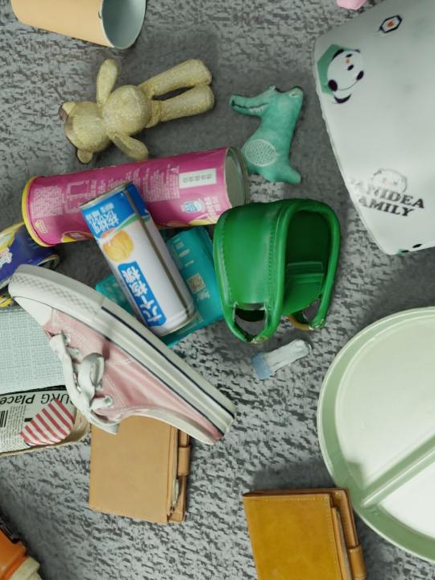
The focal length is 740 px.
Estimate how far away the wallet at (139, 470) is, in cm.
74.8
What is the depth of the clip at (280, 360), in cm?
69.8
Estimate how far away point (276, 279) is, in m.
0.61
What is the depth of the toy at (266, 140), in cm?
69.7
